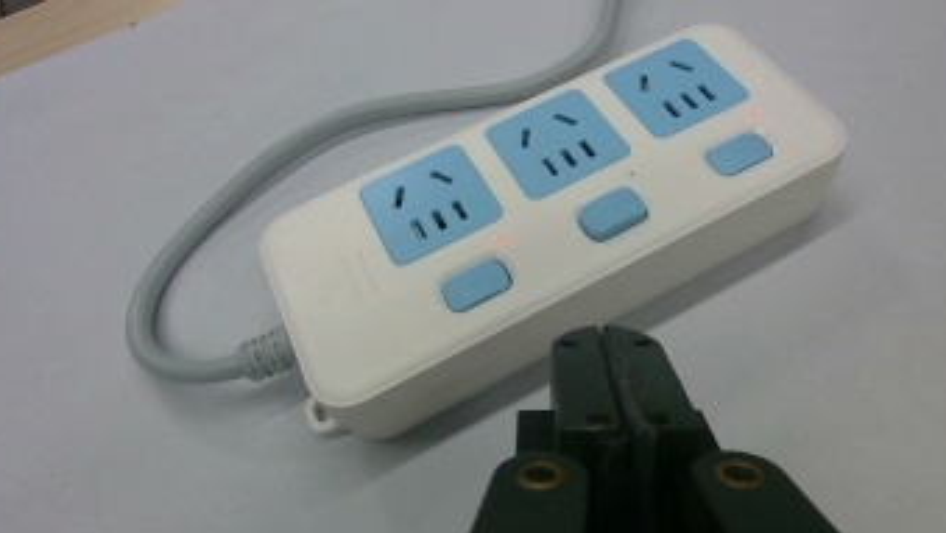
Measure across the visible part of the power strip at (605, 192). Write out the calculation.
True size ≈ 16.6 cm
Endpoints: (294, 348), (805, 92)
Size in pixels = √((805 − 294)² + (348 − 92)²) = 572 px
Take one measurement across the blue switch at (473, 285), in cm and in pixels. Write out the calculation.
True size ≈ 1.9 cm
Endpoints: (445, 300), (507, 269)
Size in pixels = √((507 − 445)² + (300 − 269)²) = 69 px
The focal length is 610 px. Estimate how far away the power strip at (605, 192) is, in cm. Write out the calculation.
Depth = focal length × true size / size in pixels = 610 × 16.6 / 572 = 17.7 cm
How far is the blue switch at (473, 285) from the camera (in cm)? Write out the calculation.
Depth = focal length × true size / size in pixels = 610 × 1.9 / 69 = 16.8 cm
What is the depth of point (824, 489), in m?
0.16
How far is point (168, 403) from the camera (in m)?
0.19
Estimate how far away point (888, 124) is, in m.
0.22
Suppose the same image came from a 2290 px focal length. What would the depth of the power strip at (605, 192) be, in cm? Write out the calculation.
Depth = focal length × true size / size in pixels = 2290 × 16.6 / 572 = 66.5 cm
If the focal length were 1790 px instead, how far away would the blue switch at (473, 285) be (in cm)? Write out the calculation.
Depth = focal length × true size / size in pixels = 1790 × 1.9 / 69 = 49.3 cm
